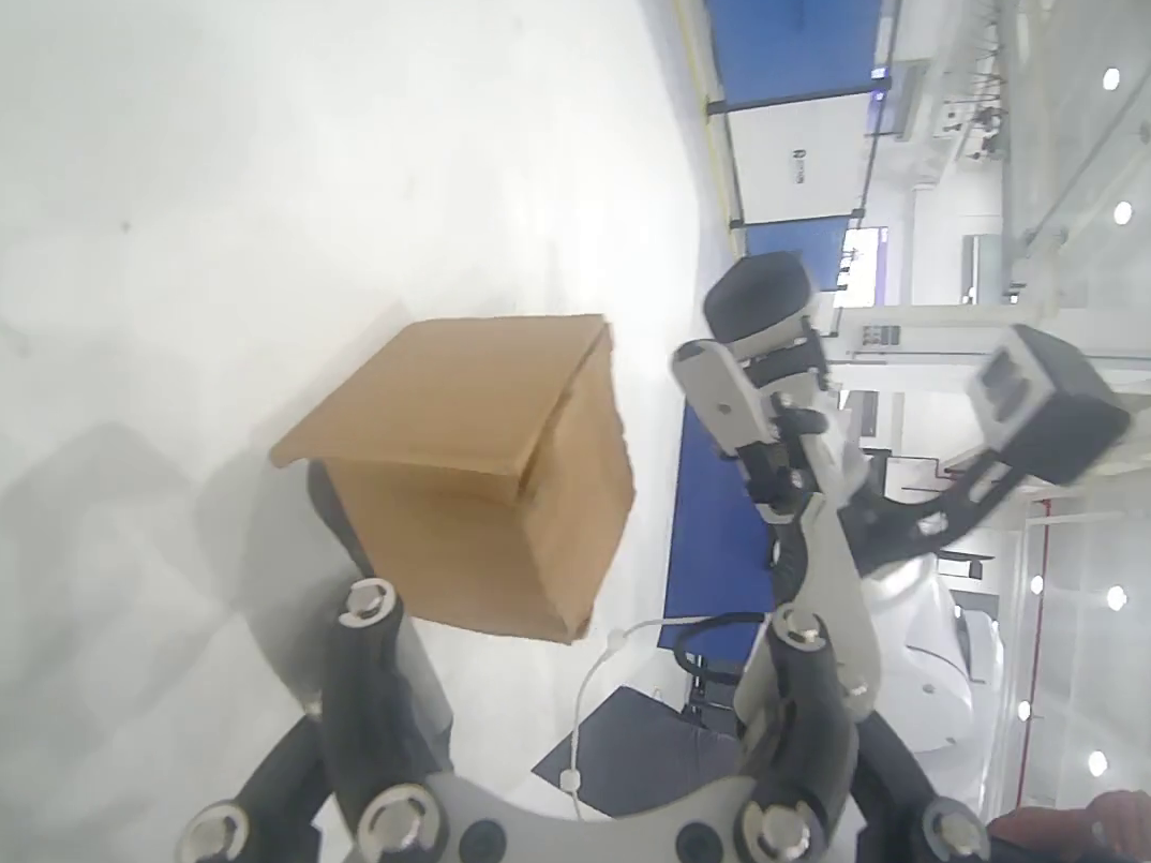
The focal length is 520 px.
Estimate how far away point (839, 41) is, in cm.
279.2
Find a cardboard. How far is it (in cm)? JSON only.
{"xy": [473, 455], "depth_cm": 12.8}
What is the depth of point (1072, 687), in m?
5.233
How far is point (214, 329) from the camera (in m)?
0.131
